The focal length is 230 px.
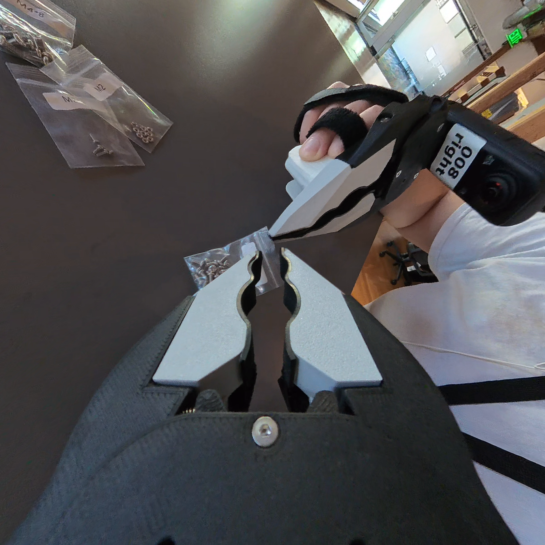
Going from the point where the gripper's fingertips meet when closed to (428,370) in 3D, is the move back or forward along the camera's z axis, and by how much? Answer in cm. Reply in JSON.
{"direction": "forward", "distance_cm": 4.7}

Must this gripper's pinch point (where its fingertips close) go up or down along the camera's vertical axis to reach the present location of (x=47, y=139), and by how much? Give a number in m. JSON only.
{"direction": "up", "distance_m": 0.057}

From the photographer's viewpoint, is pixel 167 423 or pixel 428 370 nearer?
pixel 167 423

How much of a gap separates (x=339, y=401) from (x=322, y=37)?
72.6 cm

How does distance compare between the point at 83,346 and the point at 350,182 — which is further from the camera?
the point at 350,182

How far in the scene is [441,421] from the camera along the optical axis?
5.5cm

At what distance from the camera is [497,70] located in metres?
4.612

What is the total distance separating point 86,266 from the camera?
4.56 inches

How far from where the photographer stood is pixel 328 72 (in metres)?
0.455

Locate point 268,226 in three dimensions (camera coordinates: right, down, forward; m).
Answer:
(-0.003, -0.042, 0.208)

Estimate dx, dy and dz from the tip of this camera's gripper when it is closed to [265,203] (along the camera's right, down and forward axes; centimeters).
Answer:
(-0.6, -5.1, 6.3)

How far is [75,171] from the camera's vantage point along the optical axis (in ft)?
0.416

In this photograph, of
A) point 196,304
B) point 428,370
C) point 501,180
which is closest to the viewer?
point 196,304

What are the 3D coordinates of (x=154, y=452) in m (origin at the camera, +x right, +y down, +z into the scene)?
(-0.024, 0.037, 0.047)

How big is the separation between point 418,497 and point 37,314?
0.143 m

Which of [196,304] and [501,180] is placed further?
[501,180]

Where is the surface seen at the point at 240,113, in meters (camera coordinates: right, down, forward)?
(-0.033, -0.166, 0.238)

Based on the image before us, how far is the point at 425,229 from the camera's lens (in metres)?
0.354

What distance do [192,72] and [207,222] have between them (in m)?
0.157

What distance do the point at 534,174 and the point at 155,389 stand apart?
221 millimetres

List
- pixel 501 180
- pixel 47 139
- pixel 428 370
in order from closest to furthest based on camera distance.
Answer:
pixel 47 139 → pixel 501 180 → pixel 428 370

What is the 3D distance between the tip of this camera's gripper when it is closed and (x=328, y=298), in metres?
0.068

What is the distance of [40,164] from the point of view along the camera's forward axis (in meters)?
0.118

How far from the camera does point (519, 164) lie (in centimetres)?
14.1

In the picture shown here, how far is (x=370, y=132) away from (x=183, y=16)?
0.811 ft

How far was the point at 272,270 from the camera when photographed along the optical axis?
0.159m
